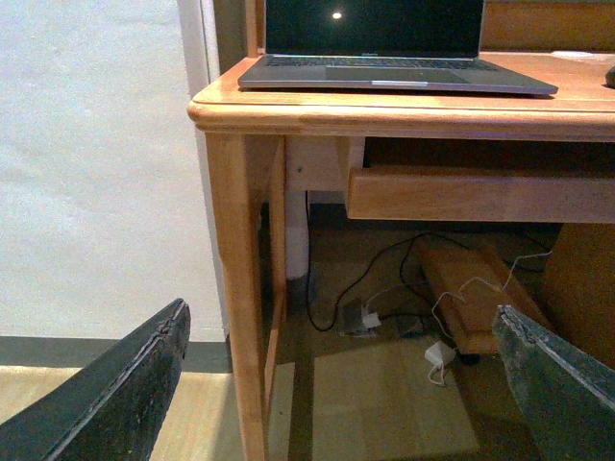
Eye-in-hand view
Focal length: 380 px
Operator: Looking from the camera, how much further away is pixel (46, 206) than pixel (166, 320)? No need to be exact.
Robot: 62 cm
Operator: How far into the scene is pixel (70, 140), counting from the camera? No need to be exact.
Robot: 64 cm
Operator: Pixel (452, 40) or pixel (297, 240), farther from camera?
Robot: pixel (297, 240)
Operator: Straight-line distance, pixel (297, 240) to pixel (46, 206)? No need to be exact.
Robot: 57 cm
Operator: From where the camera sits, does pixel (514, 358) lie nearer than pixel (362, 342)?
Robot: yes
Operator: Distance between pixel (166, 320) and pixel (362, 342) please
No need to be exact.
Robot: 103 cm
